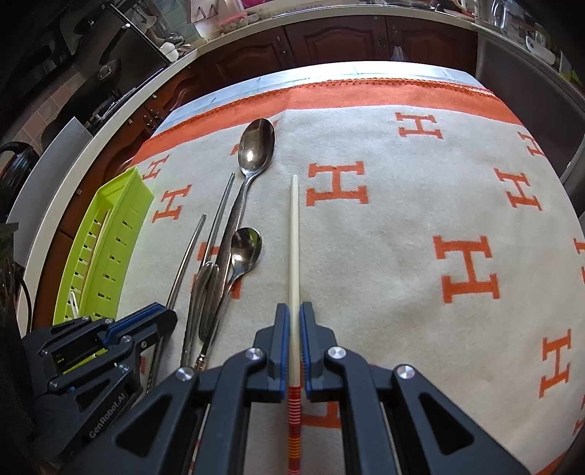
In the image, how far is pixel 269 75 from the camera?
333mm

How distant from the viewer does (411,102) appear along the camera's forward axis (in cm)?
19.1

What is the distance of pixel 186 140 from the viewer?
0.276 metres

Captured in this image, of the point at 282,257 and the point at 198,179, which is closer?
the point at 282,257

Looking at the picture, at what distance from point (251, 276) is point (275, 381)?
0.087 meters

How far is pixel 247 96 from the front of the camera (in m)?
0.302

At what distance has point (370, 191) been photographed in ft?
0.503

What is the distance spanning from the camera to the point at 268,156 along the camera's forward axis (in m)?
0.187

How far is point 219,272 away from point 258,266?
0.101 ft

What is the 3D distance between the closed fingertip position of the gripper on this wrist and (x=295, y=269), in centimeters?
2.7

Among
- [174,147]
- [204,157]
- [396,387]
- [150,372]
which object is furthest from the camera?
[174,147]

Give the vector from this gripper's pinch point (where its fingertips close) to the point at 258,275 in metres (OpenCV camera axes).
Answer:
(-0.025, -0.021, 0.019)

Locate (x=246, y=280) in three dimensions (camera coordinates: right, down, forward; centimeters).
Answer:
(-3.2, 1.9, 14.9)

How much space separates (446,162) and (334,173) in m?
0.101

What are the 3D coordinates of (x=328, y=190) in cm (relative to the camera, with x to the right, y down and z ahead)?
(2.7, -4.6, 16.3)

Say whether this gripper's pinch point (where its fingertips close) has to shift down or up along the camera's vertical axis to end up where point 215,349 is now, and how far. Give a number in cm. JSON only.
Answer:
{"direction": "down", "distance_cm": 2.8}

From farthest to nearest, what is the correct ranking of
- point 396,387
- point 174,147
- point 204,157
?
1. point 174,147
2. point 204,157
3. point 396,387

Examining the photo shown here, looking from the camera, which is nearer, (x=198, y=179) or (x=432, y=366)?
(x=432, y=366)

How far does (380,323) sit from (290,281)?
0.059m

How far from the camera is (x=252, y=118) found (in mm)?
248

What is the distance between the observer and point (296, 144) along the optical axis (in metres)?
0.197

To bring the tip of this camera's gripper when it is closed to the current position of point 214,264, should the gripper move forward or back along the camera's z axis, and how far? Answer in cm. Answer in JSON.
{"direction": "forward", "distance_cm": 3.0}

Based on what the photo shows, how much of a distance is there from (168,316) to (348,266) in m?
0.132

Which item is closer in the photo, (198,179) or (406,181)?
(406,181)

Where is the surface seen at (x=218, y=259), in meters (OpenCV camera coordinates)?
(-0.056, 0.006, 0.160)

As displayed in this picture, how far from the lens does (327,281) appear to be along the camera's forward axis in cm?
13.4

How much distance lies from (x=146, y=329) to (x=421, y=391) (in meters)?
0.157
